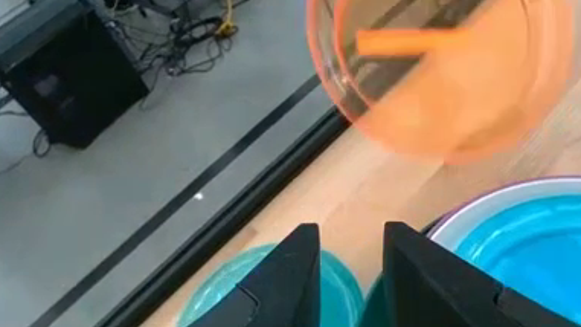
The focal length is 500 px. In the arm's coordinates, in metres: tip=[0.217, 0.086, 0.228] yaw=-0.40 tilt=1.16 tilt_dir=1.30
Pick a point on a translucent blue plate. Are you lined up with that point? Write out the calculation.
Translucent blue plate: pixel (339, 286)
Going straight down, the gripper lands: below the picture
Error right in the picture ≈ -0.052 m
Error up in the picture ≈ 0.143 m
Picture right, in the arm's axes = (cos(yaw), sin(yaw)) = (cos(-0.40), sin(-0.40)) = (0.921, -0.389)
Picture up, in the arm's axes = (-sin(yaw), cos(yaw)) = (0.389, 0.921)
Move = error right × picture right + error up × picture up = -0.052 × (0.921, -0.389) + 0.143 × (0.389, 0.921) = (0.008, 0.152) m
Goal = tip + move = (0.217, 0.086) + (0.008, 0.152) = (0.225, 0.238) m
Distance to move = √(0.008² + 0.152²) = 0.152 m
Lined up (within 0.02 m)? 0.152 ≥ 0.02, so no
